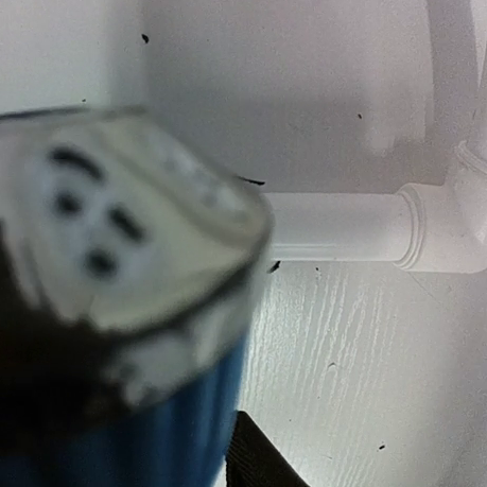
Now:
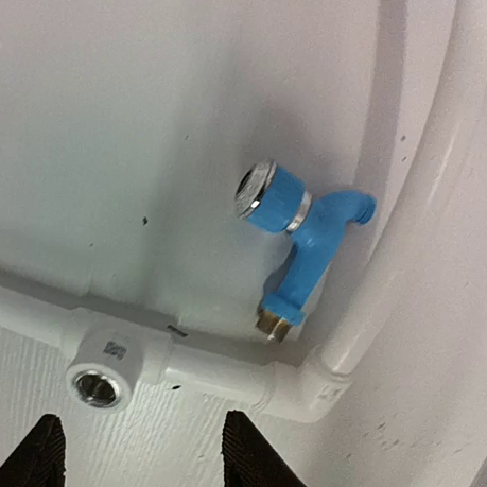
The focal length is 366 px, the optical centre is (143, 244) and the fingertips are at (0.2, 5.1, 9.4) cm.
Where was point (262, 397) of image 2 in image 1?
[410, 242]
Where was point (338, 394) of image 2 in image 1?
out of view
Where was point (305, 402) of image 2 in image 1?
[471, 233]
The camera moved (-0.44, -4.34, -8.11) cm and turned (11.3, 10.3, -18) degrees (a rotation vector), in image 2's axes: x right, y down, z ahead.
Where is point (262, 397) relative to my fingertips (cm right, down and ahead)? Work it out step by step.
In image 1: (410, 242)
Lens distortion: too large to triangulate
Estimated depth ≈ 19.8 cm
Right of the camera ≈ 7.1 cm
Down from the camera ≈ 9.1 cm
From the fingertips = (right, down, depth) - fingertips = (7.1, 9.1, 19.8) - (0.2, 5.1, 9.4) = (6.9, 4.0, 10.4) cm
Between the fingers? no
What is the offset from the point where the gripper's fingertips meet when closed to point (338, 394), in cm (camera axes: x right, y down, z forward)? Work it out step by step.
In image 1: out of view, so can't triangulate
Estimated depth ≈ 17.7 cm
Right of the camera ≈ 11.1 cm
Down from the camera ≈ 8.5 cm
From the fingertips = (right, down, depth) - fingertips = (11.1, 8.5, 17.7) - (0.2, 5.1, 9.4) = (10.9, 3.4, 8.3) cm
Between the fingers? no
